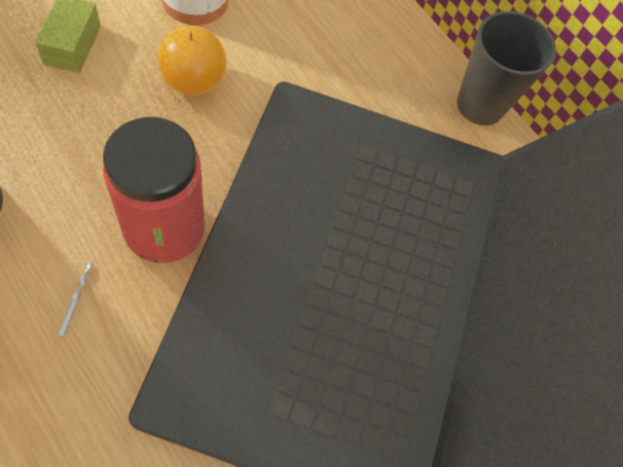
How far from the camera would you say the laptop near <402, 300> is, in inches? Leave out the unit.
22.4
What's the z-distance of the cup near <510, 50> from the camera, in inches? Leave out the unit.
25.4
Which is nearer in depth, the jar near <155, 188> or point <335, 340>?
jar near <155, 188>
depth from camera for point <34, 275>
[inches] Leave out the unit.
21.8
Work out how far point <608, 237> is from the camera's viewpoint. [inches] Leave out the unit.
18.7
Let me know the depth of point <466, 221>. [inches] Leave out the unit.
24.0
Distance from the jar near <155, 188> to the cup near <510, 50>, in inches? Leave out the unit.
15.0
